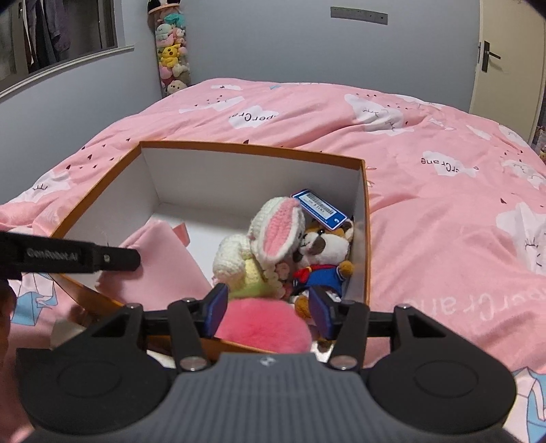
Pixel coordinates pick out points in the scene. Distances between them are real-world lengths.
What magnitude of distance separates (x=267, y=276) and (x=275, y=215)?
56mm

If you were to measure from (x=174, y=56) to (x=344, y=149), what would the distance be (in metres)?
1.92

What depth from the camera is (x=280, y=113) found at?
57.8 centimetres

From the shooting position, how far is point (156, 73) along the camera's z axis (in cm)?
175.5

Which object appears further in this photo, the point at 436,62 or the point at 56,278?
the point at 436,62

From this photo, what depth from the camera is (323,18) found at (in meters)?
1.38

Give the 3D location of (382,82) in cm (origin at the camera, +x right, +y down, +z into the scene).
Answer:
(86.0, -111.2, 157.6)

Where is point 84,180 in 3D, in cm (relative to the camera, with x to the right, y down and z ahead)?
(-40.3, -10.5, 44.1)

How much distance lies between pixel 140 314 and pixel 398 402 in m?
0.09

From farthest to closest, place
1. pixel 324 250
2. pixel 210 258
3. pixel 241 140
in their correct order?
1. pixel 241 140
2. pixel 210 258
3. pixel 324 250

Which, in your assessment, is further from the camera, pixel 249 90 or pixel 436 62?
pixel 436 62

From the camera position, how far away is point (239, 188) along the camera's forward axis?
12.95 inches

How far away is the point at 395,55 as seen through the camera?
4.613 ft

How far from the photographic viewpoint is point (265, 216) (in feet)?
0.83

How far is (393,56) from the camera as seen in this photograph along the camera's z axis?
4.632 ft

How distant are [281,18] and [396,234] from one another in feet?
6.52

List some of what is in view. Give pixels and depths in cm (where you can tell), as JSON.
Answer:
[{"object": "crocheted white rabbit", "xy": [270, 242], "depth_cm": 21.4}, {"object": "blue barcode tag", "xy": [319, 208], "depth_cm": 28.4}, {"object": "bed", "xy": [444, 191]}]

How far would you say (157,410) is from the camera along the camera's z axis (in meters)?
0.04
